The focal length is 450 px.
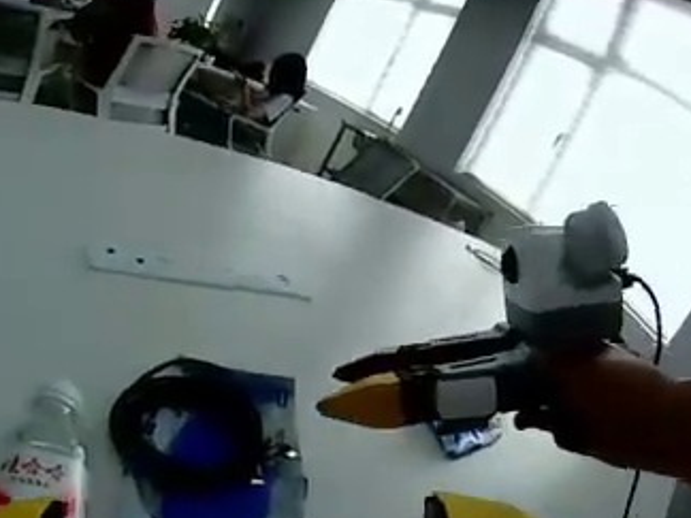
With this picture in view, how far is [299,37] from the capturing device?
4.641m

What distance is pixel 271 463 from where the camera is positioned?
0.300 meters

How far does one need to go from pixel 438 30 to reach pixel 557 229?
364.6 cm

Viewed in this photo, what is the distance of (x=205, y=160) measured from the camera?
0.901 meters

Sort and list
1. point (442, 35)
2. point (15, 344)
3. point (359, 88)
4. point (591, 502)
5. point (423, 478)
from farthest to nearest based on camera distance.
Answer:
1. point (359, 88)
2. point (442, 35)
3. point (591, 502)
4. point (423, 478)
5. point (15, 344)

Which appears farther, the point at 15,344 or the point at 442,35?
the point at 442,35

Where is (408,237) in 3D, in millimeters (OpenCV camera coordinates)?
(165, -57, 1172)

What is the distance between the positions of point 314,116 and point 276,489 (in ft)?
12.125

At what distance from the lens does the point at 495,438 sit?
20.68 inches

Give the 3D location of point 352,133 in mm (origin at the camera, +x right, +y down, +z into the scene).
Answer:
(84, -974, 3423)

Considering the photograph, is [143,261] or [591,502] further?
[591,502]

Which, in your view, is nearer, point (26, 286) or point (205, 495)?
point (205, 495)

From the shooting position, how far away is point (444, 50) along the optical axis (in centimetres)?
313.8

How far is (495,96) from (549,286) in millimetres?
2949

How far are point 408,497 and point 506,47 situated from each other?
10.239 feet

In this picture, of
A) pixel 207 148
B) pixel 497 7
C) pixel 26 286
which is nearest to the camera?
pixel 26 286

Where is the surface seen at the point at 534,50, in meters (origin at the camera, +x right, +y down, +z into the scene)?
(1.355, -1.424, 2.669)

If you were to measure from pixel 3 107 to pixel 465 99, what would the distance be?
9.437ft

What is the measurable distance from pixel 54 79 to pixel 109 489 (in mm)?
2460

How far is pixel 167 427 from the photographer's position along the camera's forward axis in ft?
0.938

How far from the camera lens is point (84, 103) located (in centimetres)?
187.5

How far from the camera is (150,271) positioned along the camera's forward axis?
1.490 feet

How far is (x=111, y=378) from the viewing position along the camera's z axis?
304mm
